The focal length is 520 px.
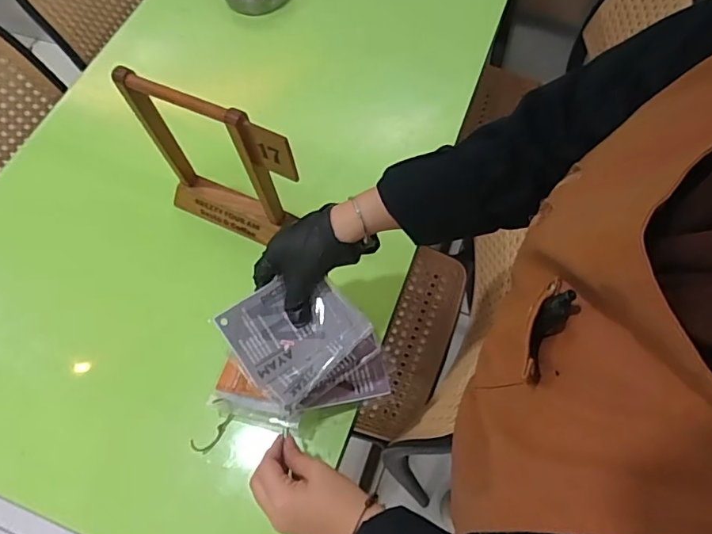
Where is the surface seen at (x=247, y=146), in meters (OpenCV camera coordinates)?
(-0.105, -0.116, 0.501)

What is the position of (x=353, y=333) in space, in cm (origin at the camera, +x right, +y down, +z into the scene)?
(-0.2, 6.5, 50.3)

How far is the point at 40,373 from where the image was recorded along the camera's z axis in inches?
25.06

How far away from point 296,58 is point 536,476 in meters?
1.05

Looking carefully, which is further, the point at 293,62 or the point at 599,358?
the point at 293,62

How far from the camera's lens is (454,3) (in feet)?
3.69

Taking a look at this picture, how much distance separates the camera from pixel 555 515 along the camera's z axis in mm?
234

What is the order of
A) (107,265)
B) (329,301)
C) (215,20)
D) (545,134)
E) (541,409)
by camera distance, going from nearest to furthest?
1. (541,409)
2. (545,134)
3. (329,301)
4. (107,265)
5. (215,20)

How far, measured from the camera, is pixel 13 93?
0.93 metres

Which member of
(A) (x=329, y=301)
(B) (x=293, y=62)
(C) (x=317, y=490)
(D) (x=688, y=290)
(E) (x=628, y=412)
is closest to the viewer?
(D) (x=688, y=290)

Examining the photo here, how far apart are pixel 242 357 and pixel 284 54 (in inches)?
31.34

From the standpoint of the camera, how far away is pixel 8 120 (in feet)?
3.10

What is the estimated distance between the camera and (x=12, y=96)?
93.1cm

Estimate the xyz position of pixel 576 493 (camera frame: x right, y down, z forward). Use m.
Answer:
(0.098, 0.101, 0.230)

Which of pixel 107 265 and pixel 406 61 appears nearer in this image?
pixel 107 265

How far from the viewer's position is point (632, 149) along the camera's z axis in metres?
0.29

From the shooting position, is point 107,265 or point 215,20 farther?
point 215,20

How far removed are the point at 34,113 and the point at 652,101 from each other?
1.04 meters

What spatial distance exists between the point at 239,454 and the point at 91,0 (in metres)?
0.94

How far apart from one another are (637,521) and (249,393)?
1.369ft

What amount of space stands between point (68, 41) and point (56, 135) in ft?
1.10

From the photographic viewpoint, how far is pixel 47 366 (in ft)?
2.11

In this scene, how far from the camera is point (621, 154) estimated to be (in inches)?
11.77
